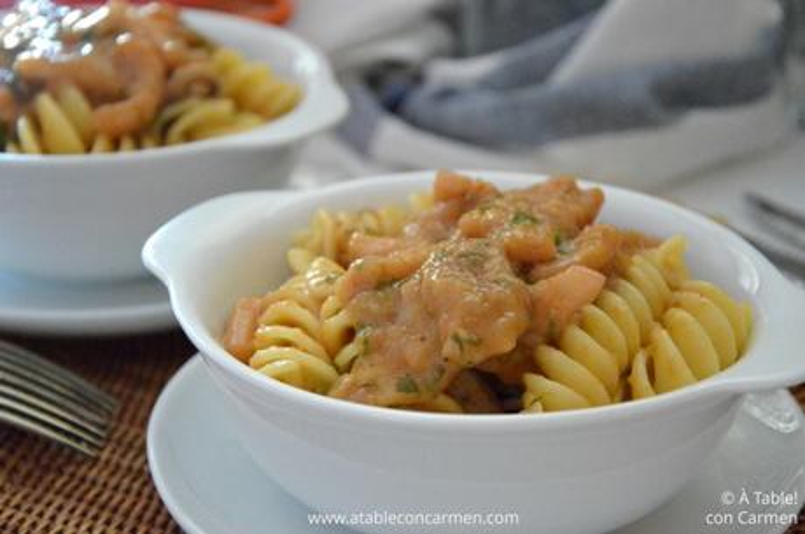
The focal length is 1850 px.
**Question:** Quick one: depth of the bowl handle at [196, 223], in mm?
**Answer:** About 420 millimetres from the camera.

